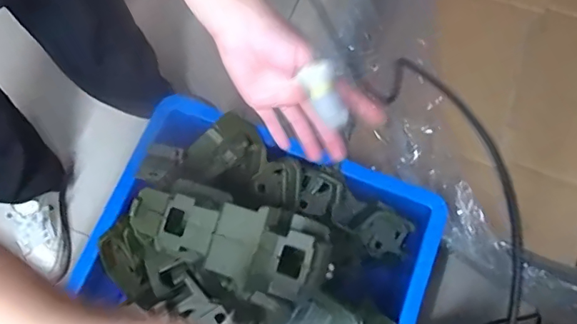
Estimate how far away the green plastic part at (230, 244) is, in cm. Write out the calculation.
Opposite edges: (133, 229), (329, 259)
True size ~ 18.2 cm
Apparent size = sqrt((329 - 133)**2 + (259 - 229)**2) = 198 px
Focal length ~ 500 px
Depth = focal length * true size / apparent size = 500 * 18.2 / 198 = 46.0 cm
